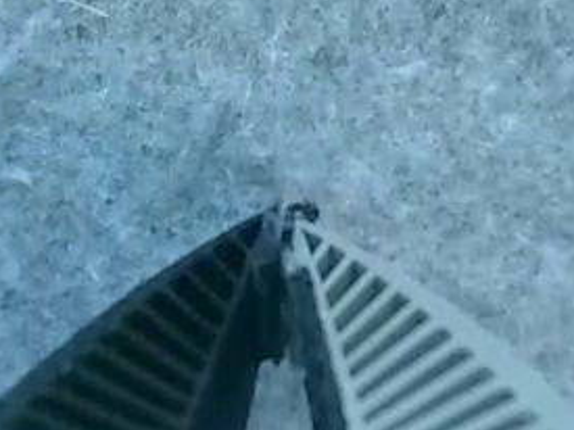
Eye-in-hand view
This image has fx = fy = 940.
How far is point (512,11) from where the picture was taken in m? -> 0.127 m
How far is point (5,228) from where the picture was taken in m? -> 0.136 m
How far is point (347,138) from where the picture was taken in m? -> 0.130 m
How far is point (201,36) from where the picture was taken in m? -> 0.132 m
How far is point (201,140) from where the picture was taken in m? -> 0.132 m
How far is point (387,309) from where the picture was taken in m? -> 0.104 m
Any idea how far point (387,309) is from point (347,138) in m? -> 0.033 m
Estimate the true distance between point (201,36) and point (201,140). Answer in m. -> 0.015 m
